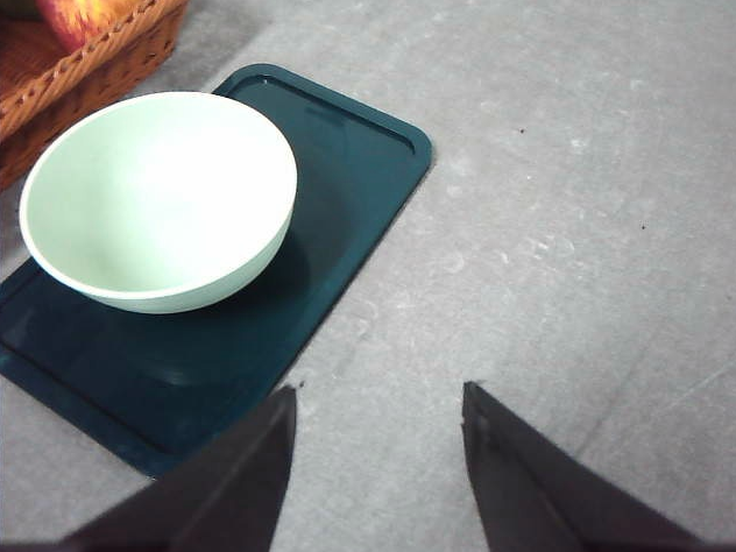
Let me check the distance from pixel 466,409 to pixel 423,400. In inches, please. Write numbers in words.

Seven inches.

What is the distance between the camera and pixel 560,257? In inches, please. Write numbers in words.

Thirteen inches.

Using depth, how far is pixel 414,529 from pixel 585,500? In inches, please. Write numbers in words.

Eight inches.

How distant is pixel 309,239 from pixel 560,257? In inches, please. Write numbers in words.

Six inches.

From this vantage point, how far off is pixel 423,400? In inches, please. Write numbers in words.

Eleven inches.

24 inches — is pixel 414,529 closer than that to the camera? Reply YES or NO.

YES.

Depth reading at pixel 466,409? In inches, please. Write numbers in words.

Five inches.

